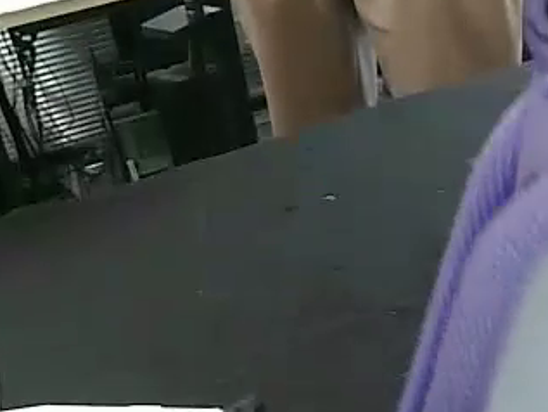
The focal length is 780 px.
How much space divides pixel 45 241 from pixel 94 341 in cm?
16.2

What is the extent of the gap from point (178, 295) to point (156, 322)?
3.0cm

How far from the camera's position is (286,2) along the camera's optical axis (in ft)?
3.38

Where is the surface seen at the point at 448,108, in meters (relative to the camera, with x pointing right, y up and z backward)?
(0.158, 0.088, -0.708)

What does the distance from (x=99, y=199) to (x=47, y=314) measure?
0.16 m

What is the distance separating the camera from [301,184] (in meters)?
0.64

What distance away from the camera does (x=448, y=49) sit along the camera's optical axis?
92.3cm

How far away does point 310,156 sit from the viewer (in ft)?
2.22

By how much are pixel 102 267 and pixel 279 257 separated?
0.14m

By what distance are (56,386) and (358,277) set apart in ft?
0.66

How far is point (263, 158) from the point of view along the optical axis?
69.3 cm

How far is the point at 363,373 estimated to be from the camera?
0.42m

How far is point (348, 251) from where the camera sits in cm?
53.4

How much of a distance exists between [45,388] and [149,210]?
212 millimetres

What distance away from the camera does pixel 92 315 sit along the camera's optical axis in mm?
530

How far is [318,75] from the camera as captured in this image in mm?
1070

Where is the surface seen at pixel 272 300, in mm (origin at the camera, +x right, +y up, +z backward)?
(-1, -61, -501)

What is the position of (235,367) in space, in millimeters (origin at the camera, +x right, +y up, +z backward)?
(-22, -94, -449)
